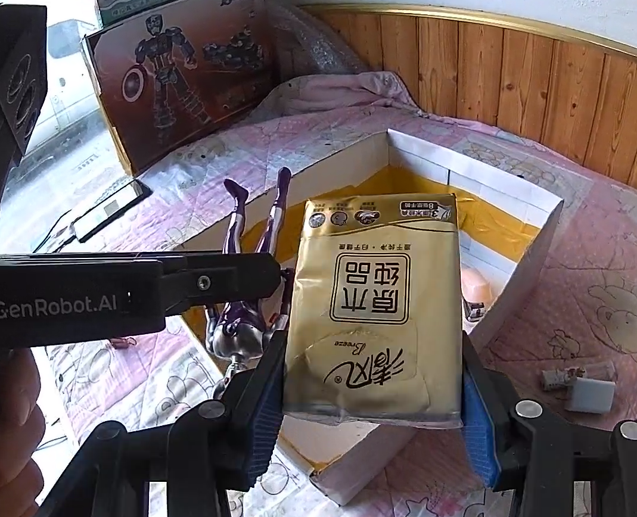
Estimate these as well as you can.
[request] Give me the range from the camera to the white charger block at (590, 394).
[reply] Approx. 23.6 cm.
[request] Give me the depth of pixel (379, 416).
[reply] Approx. 9.3 cm.
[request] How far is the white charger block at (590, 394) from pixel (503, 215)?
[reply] Approx. 19.9 cm.
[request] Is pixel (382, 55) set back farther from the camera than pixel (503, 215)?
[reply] Yes.
